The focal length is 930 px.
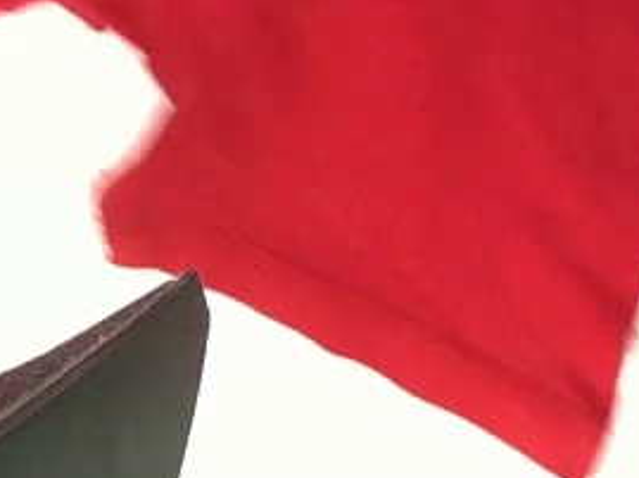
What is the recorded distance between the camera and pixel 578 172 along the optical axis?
0.242m

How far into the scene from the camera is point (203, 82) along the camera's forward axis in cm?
30.3

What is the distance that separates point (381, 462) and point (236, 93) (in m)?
0.129

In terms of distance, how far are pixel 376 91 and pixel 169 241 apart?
10.1 centimetres

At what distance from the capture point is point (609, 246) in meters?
0.244

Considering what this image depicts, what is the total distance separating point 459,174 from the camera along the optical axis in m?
0.263

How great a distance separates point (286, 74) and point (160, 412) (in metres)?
0.168

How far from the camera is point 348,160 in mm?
283

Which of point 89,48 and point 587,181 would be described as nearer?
point 587,181

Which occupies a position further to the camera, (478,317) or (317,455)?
(317,455)

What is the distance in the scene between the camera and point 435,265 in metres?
0.277

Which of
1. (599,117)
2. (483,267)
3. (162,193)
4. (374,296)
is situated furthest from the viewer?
(162,193)

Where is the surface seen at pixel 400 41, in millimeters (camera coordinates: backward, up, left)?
(-261, 56, -23)

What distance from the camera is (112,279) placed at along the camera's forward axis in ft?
1.193

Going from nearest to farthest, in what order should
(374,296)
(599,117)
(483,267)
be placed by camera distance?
(599,117), (483,267), (374,296)

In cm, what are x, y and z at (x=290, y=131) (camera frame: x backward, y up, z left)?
(-29.1, 3.3, 0.8)

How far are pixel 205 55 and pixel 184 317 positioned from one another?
17.1 centimetres

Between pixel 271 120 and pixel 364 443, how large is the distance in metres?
0.111

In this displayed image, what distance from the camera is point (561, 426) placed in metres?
0.268

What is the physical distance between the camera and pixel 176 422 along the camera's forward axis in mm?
142

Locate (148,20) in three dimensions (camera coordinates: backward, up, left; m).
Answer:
(-0.311, 0.072, 0.055)

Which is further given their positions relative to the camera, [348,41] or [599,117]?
[348,41]

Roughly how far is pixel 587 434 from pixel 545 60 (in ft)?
0.355
